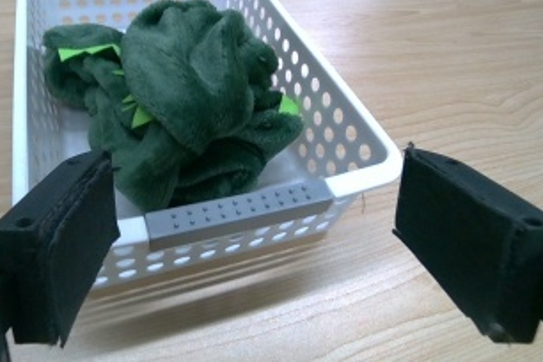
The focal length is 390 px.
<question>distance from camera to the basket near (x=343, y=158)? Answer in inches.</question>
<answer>8.7 inches.</answer>
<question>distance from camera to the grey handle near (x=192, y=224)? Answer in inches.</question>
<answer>5.9 inches.</answer>
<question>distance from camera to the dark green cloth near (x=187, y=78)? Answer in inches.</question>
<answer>6.8 inches.</answer>
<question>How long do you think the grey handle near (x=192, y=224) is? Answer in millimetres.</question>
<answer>78 millimetres.</answer>
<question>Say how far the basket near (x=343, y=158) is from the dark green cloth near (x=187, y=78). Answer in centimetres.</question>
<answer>10.6 centimetres.</answer>
